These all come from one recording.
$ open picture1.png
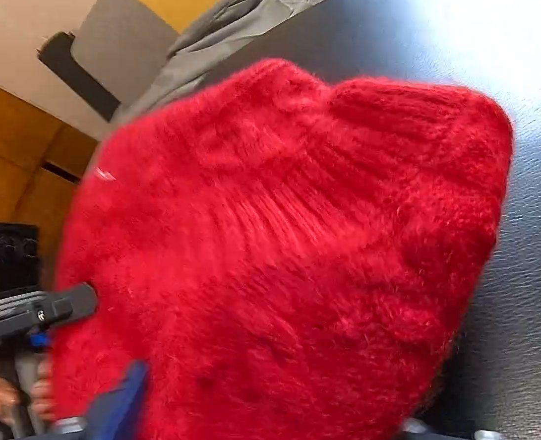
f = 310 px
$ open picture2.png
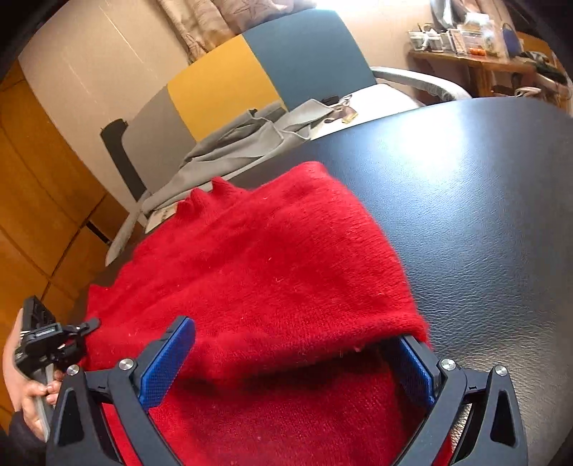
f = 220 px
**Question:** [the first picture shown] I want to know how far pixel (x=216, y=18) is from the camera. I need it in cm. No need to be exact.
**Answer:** Approx. 72 centimeters

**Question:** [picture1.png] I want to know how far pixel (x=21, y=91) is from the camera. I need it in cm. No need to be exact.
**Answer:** Approx. 111 centimeters

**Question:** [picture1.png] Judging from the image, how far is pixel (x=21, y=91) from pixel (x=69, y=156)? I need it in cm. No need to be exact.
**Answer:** Approx. 51 centimeters

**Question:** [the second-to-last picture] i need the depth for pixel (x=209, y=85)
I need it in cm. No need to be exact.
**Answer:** Approx. 45 centimeters

